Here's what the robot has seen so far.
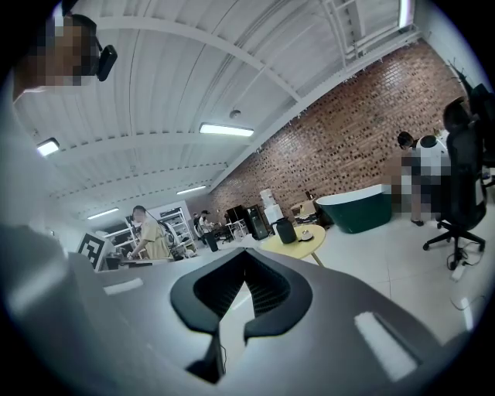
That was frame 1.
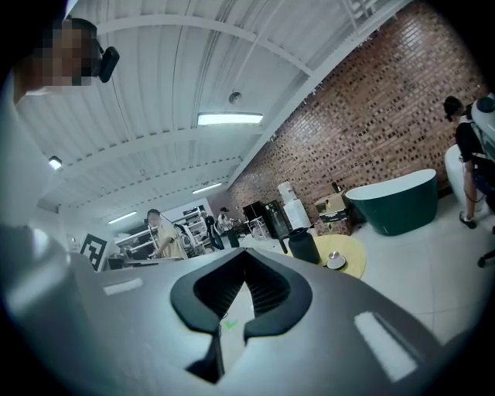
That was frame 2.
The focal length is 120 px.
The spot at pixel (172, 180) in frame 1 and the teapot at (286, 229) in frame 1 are 13.6 feet apart.
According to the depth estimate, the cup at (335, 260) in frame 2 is 1.3 feet from the camera.
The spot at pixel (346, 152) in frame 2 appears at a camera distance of 4.9 feet.
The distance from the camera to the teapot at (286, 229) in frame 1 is 2.8 feet.
